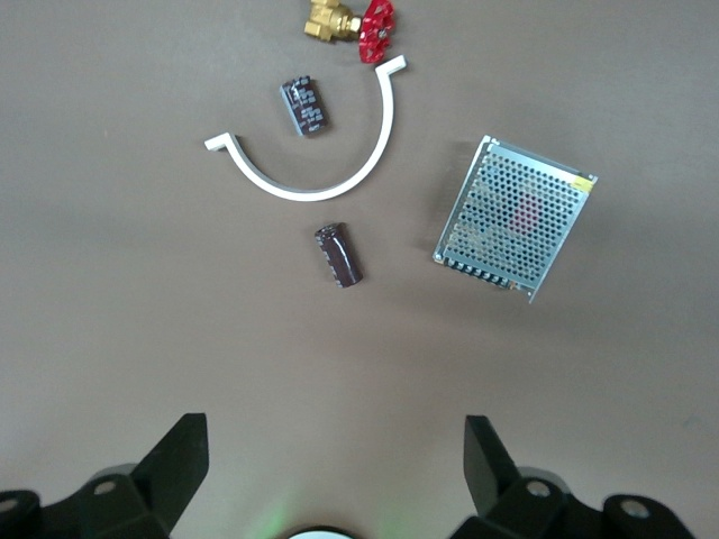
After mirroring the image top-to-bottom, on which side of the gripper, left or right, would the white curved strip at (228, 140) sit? Left
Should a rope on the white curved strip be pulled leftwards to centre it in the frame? No
